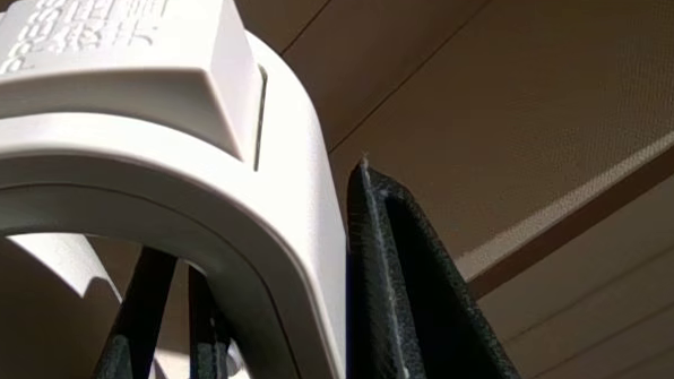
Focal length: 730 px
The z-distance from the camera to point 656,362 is 95 cm.
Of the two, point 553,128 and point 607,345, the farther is point 607,345.
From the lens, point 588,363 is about 93 cm away.
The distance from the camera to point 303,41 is 42 cm.
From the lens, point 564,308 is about 81 cm away.
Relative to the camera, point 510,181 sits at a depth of 28 cm.
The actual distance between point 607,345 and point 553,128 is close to 70 cm.
